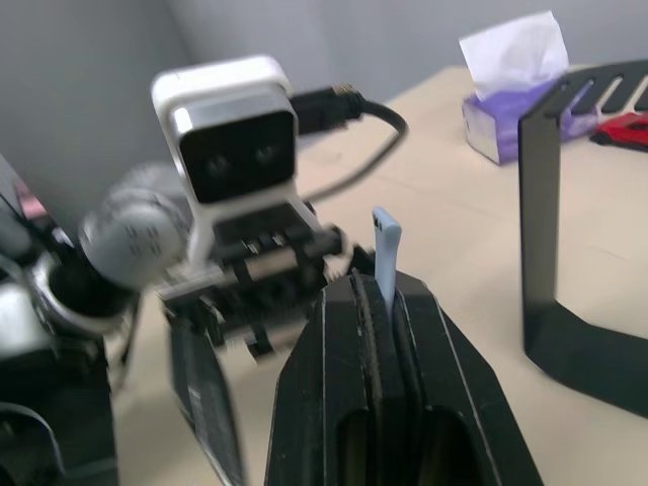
The distance between the lens and the point at (395, 276) is 8.2 cm.
The distance between the lens and the point at (236, 321) is 16.4 cm.
Looking at the point at (631, 147) and the point at (8, 337), the one further back is the point at (631, 147).
Between the point at (195, 408) and the point at (520, 201), the more distant from the lens is the point at (520, 201).
